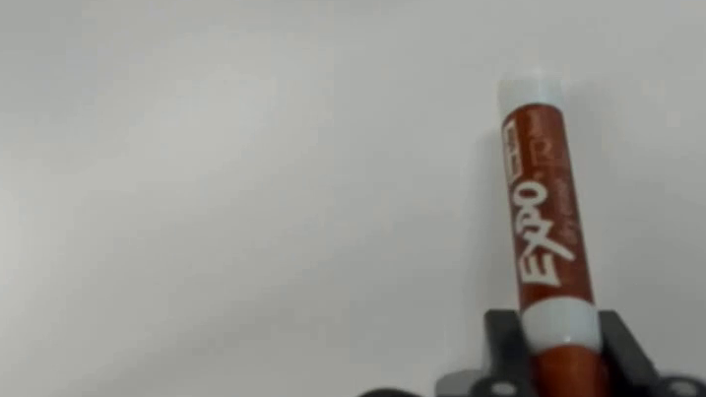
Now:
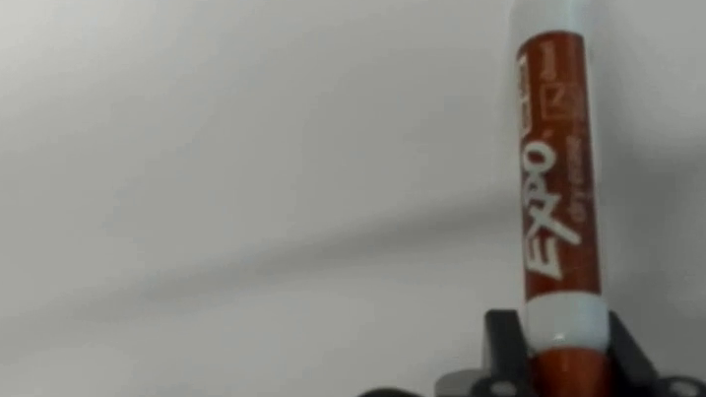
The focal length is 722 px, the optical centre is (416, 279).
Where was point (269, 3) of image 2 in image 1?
[200, 275]
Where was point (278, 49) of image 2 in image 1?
[216, 308]
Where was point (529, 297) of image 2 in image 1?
moved
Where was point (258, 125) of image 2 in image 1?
[214, 372]
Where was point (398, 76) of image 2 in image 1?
[317, 299]
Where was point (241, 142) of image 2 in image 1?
[204, 389]
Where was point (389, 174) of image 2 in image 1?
[332, 378]
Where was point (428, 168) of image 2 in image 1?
[362, 363]
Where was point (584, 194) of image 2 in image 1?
moved
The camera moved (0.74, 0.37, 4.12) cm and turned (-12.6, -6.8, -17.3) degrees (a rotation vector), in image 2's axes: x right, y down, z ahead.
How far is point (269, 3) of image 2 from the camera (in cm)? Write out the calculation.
Match in image 1: (200, 275)
Lens distortion: small
Without the rotation = (200, 275) rotated by (12.6, 6.8, 17.3) degrees = (319, 65)
Parallax in y = 65 - 3 = 62 px
Pixels from centre = 65 - 279 = -214 px
Depth = (focal length * move down - pixels from centre * move ahead) / parallax = (722 * 0.37 - (-214) * 4.12) / 62 = (267.14 - (-881.68)) / 62 = 1148.82 / 62 = 18.5 cm
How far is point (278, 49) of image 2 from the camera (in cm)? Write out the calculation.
Match in image 1: (216, 308)
Lens distortion: small
Without the rotation = (216, 308) rotated by (12.6, 6.8, 17.3) degrees = (326, 103)
Parallax in y = 103 - 49 = 54 px
Pixels from centre = 103 - 279 = -176 px
Depth = (focal length * move down - pixels from centre * move ahead) / parallax = (722 * 0.37 - (-176) * 4.12) / 54 = (267.14 - (-725.12)) / 54 = 992.26 / 54 = 18.4 cm
